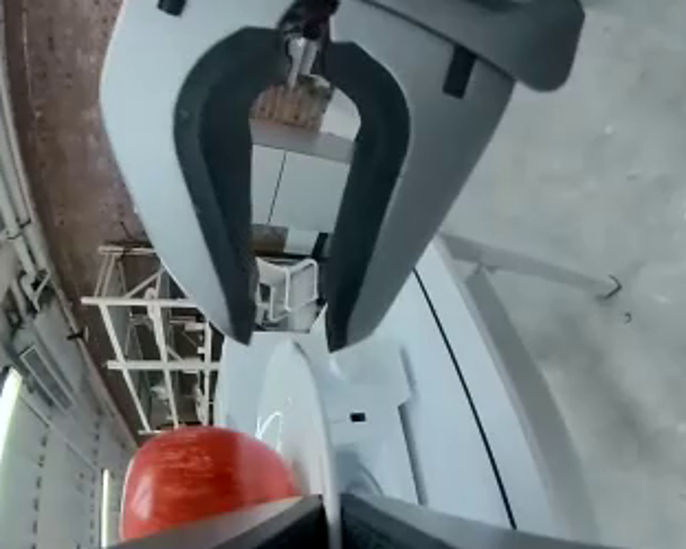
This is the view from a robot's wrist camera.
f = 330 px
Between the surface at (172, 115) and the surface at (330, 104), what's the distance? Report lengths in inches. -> roughly 98.4 inches
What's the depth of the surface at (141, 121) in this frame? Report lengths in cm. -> Maybe 9.1 centimetres.
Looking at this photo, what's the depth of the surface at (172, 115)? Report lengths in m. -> 0.089 metres or so.
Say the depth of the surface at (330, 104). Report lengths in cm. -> About 230.2 centimetres.
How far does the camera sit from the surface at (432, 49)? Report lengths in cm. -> It's about 9.1 centimetres away.
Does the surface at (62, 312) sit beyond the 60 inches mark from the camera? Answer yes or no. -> Yes.
